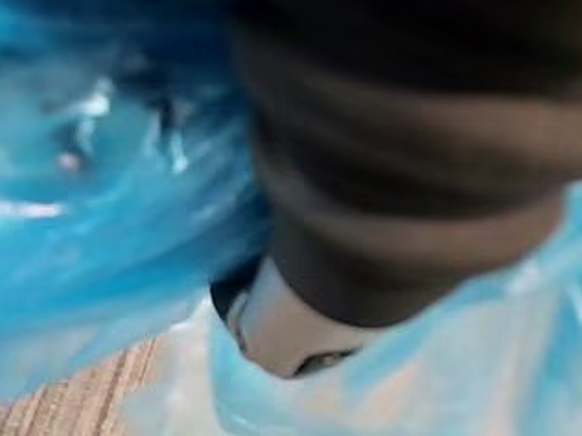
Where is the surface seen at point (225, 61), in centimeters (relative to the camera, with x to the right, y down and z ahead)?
(-0.9, -2.0, 7.5)

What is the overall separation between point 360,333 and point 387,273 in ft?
0.070

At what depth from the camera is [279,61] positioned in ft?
0.192

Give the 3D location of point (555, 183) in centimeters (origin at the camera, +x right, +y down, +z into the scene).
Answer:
(2.4, -0.3, 5.8)

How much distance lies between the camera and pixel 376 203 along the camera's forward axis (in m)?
0.061

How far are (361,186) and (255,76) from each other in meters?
0.016

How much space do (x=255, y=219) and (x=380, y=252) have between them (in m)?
0.027

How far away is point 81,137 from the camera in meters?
0.074

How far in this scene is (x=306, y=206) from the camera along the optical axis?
65mm

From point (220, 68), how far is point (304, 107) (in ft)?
0.074

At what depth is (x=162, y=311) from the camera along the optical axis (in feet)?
0.285

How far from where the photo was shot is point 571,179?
60 millimetres

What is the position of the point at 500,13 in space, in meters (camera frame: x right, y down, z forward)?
(0.015, -0.015, 0.047)

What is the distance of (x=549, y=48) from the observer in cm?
4.9

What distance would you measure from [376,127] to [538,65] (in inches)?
0.51

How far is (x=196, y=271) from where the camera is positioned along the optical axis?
86mm

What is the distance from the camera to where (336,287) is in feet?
0.243

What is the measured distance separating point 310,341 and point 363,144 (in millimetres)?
43
